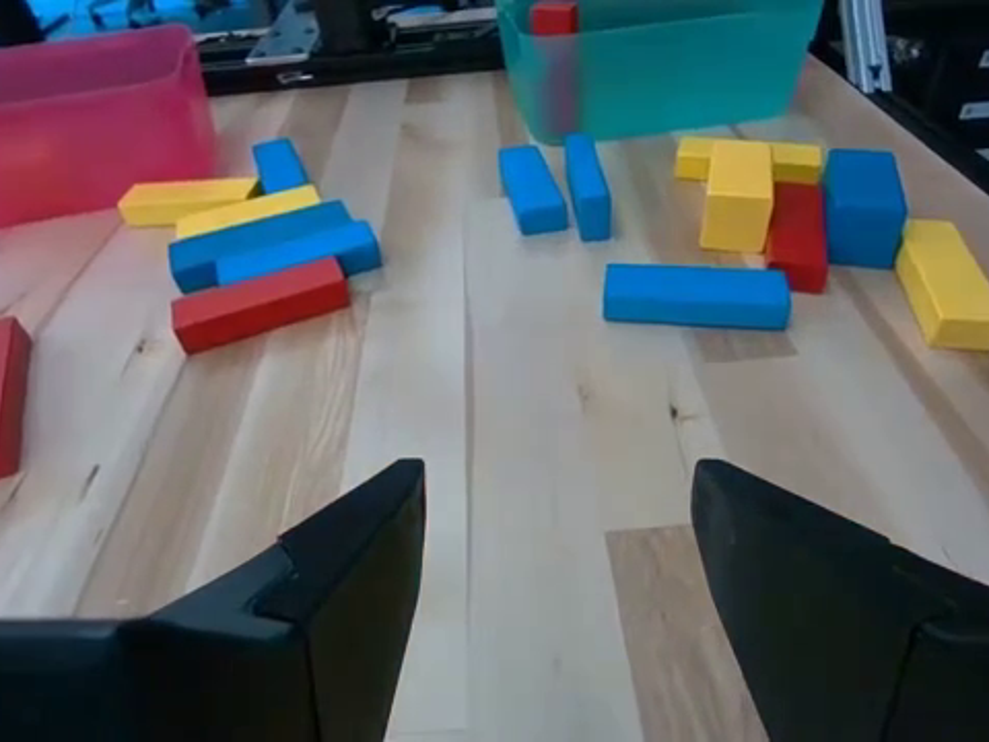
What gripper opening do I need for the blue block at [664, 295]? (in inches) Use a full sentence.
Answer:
Side to side, the width of the blue block at [664, 295] is about 1.0 inches.
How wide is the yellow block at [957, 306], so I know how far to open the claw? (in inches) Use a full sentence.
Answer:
A grasp on the yellow block at [957, 306] requires a jaw opening of about 1.1 inches.
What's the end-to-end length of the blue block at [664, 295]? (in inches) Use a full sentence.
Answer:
The actual length of the blue block at [664, 295] is close to 2.9 inches.
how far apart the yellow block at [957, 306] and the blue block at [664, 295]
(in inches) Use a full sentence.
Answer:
The direct distance between the yellow block at [957, 306] and the blue block at [664, 295] works out to 4.4 inches.
